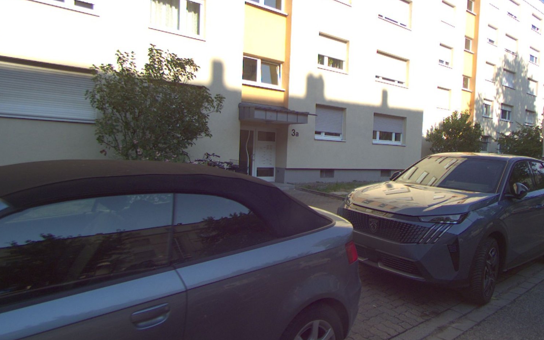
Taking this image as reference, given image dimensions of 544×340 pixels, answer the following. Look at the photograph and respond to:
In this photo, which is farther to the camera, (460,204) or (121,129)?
(121,129)

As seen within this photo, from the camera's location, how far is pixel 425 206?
3759 millimetres

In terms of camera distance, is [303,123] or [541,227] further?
[303,123]

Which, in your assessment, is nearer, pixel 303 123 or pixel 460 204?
pixel 460 204

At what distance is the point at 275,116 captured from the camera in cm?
1198

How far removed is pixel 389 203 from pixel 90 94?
9.00 meters

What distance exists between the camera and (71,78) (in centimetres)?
980

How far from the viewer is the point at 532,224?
14.7 ft

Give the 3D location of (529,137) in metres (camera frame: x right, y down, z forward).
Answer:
(19.22, -2.32, 26.00)

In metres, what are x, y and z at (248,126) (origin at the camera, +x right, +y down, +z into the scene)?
(-0.85, -1.55, 13.49)

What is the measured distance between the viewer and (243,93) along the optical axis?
12.8 metres

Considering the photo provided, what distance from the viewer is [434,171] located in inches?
238

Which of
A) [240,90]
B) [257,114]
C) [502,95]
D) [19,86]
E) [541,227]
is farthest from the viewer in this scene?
[502,95]

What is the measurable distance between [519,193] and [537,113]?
120 ft

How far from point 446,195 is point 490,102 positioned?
28590mm

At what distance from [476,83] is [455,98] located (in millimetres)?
3400

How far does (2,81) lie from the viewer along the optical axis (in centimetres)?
902

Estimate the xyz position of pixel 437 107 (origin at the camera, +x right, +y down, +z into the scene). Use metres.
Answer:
(10.98, -3.97, 23.32)

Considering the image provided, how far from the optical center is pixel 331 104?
49.1ft

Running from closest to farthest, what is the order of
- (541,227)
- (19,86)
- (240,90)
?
(541,227), (19,86), (240,90)

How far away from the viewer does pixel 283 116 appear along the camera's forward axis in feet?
39.8

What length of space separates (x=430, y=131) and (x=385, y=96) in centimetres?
820

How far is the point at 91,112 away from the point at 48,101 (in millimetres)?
973
